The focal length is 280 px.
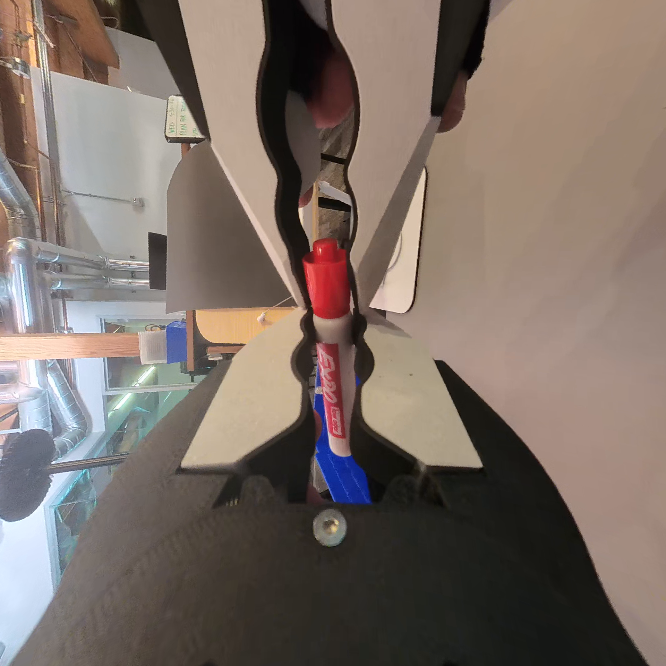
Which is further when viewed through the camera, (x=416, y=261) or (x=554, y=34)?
(x=416, y=261)

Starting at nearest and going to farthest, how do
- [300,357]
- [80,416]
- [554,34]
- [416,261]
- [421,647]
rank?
[421,647] < [300,357] < [554,34] < [416,261] < [80,416]

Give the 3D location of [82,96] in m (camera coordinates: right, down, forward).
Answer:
(-3.090, -2.919, 3.450)

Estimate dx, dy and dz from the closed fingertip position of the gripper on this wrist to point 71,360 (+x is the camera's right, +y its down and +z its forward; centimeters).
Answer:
(-305.6, 33.3, 312.8)

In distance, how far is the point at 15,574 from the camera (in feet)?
7.678

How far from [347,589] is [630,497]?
0.927ft

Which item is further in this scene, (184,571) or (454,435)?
(454,435)

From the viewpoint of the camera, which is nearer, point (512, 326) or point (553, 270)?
point (553, 270)

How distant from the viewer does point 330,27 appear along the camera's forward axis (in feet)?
0.225

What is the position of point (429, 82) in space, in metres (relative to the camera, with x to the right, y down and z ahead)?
(0.023, -0.061, 0.067)

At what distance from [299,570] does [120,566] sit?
31 millimetres

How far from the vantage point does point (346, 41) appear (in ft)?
0.222

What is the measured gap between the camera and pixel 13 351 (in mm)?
2087

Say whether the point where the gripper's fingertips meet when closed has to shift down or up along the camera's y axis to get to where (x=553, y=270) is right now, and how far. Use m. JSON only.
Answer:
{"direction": "up", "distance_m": 0.046}

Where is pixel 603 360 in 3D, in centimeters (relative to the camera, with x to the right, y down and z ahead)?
(21.1, 2.2, 21.9)

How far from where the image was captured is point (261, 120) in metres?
0.082

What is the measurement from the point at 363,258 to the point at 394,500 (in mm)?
69

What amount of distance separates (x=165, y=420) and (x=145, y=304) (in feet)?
13.679

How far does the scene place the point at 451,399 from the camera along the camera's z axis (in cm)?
7.9

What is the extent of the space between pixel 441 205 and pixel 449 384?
0.367 m

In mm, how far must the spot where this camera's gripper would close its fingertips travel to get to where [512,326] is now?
234

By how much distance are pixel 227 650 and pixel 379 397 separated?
2.19 inches

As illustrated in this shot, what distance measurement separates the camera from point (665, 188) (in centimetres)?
18.7

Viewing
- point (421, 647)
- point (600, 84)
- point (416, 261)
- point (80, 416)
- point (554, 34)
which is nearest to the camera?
point (421, 647)

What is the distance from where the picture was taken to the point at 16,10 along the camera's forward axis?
104.24 inches

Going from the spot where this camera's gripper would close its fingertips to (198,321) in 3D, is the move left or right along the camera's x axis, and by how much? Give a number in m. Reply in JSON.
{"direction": "left", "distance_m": 0.236}

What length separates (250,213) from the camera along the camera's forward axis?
0.097m
